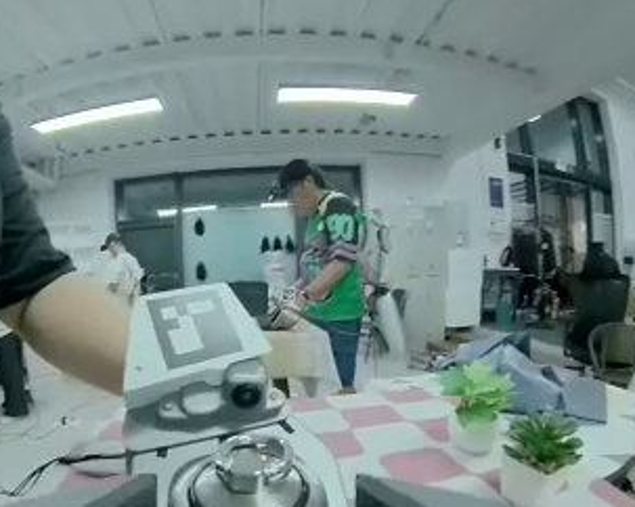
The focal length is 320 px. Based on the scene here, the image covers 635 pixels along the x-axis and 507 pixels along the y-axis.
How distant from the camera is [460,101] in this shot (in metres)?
3.407

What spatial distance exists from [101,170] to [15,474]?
3.951 m

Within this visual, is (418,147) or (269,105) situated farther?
(418,147)

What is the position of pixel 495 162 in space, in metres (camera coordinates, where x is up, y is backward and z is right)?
(1.458, -4.788, 2.731)

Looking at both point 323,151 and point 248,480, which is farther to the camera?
point 323,151

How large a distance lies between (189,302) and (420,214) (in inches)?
162.71

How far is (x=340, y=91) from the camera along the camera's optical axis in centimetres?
259.1

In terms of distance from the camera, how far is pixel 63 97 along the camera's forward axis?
7.741 feet

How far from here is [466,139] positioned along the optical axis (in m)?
4.268

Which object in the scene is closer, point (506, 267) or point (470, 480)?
point (470, 480)

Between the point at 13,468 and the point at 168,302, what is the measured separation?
216.7 centimetres

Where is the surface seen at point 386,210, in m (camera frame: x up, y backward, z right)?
(0.530, -3.976, 0.842)

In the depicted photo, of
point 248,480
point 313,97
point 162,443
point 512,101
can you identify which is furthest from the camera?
point 512,101

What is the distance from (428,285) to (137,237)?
3.982 meters

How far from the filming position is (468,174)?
4.669 m

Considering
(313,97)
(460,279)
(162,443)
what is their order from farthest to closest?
(460,279) > (313,97) > (162,443)

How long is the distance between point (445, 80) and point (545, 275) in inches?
130.22

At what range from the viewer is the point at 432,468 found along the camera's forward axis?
0.939 feet

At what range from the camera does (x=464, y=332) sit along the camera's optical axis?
422.2cm

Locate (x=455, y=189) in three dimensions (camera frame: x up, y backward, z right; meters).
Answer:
(0.952, -4.608, 1.986)

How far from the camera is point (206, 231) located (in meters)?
4.274

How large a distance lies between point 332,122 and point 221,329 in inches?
163.20

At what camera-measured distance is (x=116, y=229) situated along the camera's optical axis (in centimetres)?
397.5
